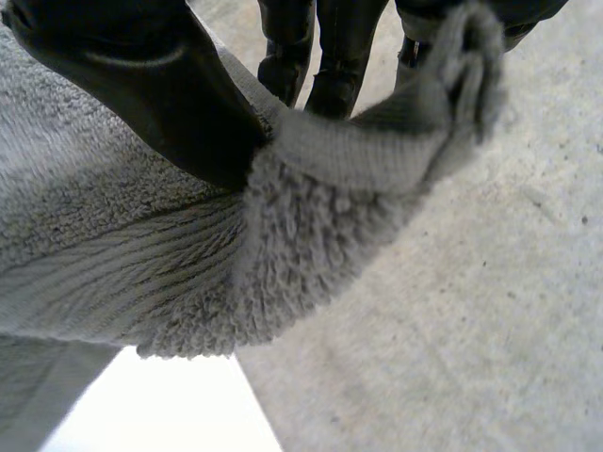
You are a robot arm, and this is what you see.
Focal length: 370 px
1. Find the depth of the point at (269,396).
About 25.5in.
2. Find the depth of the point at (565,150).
About 22.7in.
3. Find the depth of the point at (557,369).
About 20.4in.
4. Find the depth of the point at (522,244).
About 22.3in.
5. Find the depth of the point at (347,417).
About 23.5in.
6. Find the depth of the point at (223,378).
About 24.0in.
